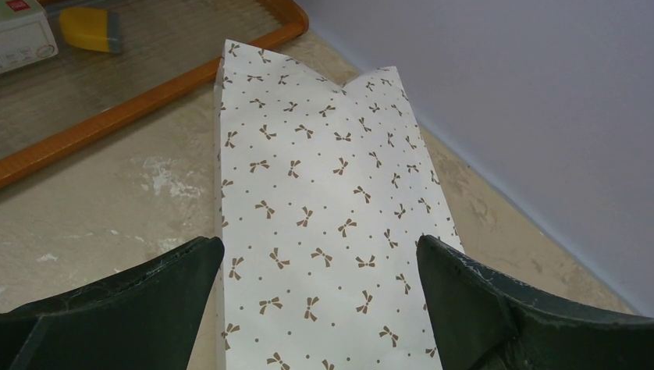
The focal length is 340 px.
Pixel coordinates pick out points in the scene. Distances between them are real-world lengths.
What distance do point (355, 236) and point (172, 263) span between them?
0.683 ft

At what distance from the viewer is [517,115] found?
0.481 m

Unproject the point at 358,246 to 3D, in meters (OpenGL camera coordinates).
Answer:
(0.028, -0.054, -0.297)

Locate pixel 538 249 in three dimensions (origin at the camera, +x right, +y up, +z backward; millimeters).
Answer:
(348, -106, -540)

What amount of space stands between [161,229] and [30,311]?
0.282 meters

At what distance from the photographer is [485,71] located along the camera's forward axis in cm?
46.7

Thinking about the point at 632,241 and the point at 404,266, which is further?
the point at 632,241

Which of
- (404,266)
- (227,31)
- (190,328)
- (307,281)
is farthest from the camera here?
(227,31)

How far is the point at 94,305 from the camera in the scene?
2.95 inches

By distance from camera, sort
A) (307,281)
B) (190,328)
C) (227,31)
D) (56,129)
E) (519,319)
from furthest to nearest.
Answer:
(227,31) → (56,129) → (307,281) → (190,328) → (519,319)

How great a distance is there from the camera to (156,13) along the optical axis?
0.447 m

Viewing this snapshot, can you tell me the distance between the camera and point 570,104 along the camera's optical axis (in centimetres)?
43.4

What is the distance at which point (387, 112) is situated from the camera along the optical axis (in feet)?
1.281

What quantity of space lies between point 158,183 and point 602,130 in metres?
0.550

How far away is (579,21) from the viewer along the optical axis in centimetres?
37.4

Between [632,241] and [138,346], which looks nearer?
[138,346]

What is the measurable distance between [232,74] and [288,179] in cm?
13.3

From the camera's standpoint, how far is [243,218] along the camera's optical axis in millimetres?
279

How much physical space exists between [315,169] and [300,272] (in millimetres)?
97

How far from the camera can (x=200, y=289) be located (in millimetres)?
129

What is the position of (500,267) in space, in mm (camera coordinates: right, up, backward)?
(257, -122, -489)

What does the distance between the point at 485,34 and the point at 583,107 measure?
15.9 cm

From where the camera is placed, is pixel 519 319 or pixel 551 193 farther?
pixel 551 193
